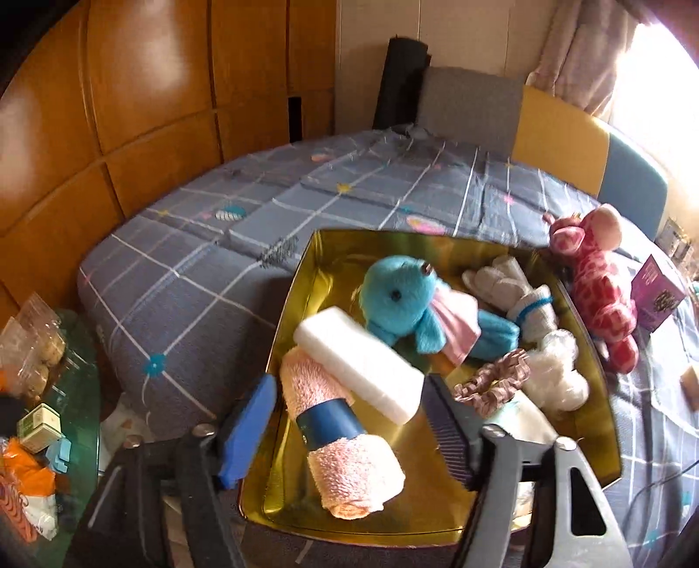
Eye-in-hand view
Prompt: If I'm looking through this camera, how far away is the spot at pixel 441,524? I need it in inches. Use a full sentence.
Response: Measured from the camera, the spot at pixel 441,524 is 5 in away.

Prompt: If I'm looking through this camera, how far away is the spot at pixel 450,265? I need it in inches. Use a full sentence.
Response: Measured from the camera, the spot at pixel 450,265 is 12 in away.

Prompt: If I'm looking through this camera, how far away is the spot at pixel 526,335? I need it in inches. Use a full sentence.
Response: Measured from the camera, the spot at pixel 526,335 is 9 in away.

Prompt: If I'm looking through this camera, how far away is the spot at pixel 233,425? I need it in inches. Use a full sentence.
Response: Measured from the camera, the spot at pixel 233,425 is 3 in away.

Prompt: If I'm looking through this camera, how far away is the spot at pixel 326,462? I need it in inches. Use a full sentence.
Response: Measured from the camera, the spot at pixel 326,462 is 5 in away.

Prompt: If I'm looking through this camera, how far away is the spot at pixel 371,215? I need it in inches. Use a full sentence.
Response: Measured from the camera, the spot at pixel 371,215 is 16 in away.

